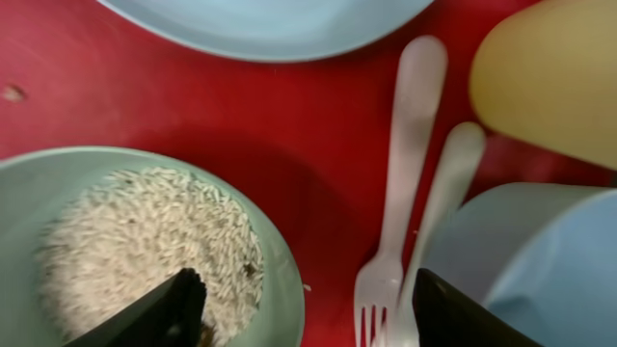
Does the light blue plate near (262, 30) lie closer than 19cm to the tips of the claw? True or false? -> True.
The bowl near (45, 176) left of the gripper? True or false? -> True.
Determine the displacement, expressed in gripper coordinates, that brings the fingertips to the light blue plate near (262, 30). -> Left by 17mm, up by 69mm, forward by 61mm.
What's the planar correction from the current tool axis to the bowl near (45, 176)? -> Left by 95mm, up by 22mm.
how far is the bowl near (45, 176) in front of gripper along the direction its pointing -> Around 30mm.
